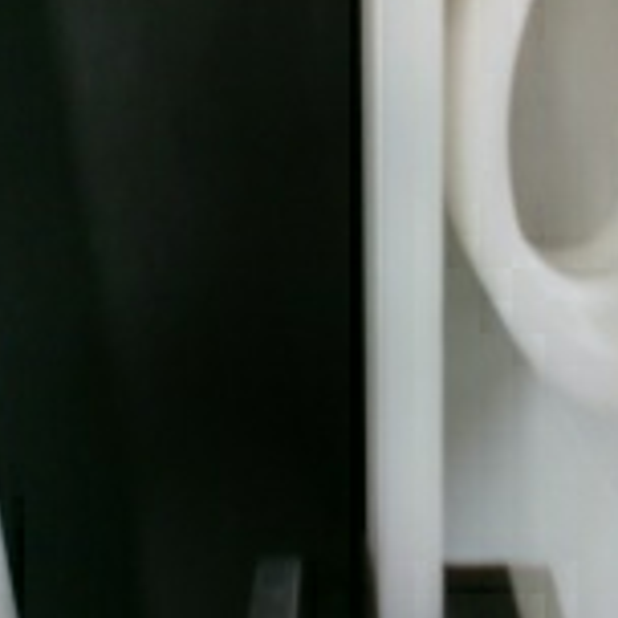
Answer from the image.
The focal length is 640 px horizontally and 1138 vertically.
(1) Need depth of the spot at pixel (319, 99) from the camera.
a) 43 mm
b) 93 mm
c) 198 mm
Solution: b) 93 mm
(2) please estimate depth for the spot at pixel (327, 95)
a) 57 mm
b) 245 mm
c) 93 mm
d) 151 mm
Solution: c) 93 mm
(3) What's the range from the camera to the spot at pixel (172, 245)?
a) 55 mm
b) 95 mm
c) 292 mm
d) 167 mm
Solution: b) 95 mm
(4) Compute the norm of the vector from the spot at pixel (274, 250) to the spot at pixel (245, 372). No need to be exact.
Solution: 11 mm
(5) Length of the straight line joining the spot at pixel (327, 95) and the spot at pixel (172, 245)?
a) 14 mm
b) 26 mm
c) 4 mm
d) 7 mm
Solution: b) 26 mm
